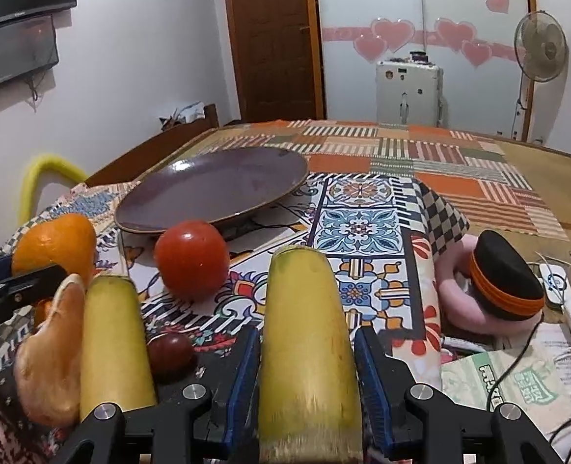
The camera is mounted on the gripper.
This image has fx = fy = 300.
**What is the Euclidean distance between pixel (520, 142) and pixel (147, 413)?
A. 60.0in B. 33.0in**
A

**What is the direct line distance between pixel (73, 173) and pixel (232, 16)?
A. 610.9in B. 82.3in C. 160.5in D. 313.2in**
B

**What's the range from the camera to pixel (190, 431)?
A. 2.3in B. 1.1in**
A

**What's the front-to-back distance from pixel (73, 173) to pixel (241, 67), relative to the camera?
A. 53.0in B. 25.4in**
A

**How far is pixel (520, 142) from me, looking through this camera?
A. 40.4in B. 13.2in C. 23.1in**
A

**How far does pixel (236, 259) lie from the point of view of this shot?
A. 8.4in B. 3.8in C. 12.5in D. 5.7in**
A

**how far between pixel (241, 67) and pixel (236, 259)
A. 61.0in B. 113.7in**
B

